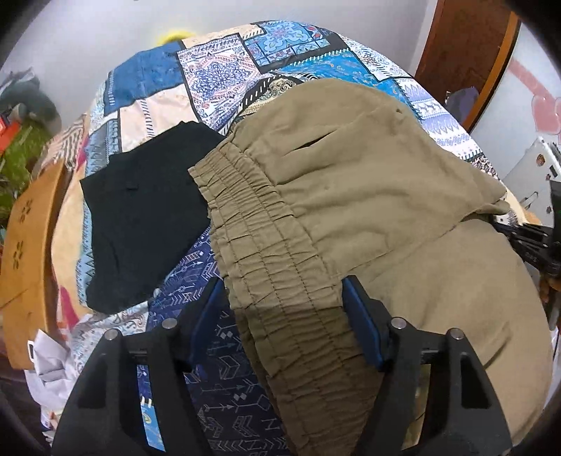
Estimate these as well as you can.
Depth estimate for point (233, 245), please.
around 5.2in
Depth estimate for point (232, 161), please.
around 7.0in
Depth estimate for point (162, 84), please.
around 13.8in
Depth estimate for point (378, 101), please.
around 6.7in
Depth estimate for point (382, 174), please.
around 5.3in
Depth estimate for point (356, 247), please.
around 4.5in
